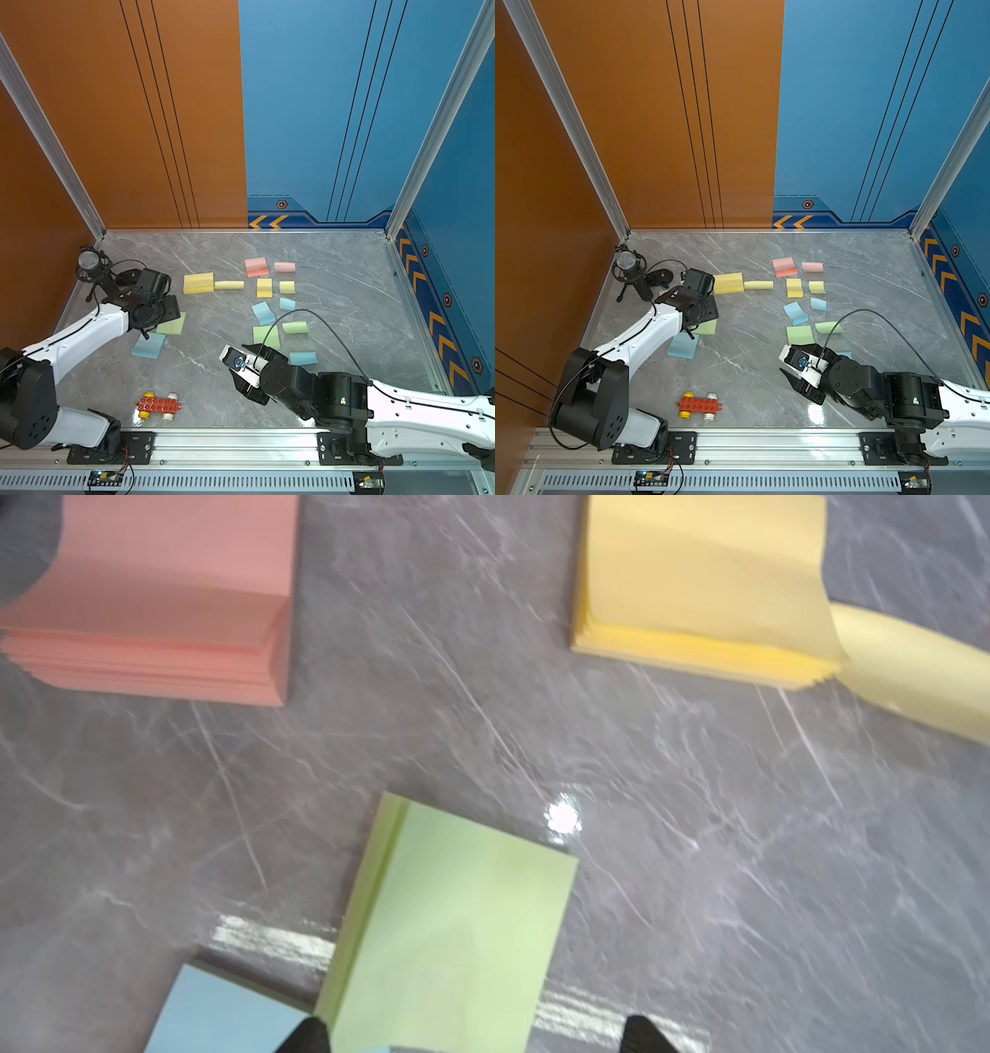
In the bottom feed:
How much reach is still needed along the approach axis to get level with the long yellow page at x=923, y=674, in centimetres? 13.2
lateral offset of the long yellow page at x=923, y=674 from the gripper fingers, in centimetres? 19.3 right
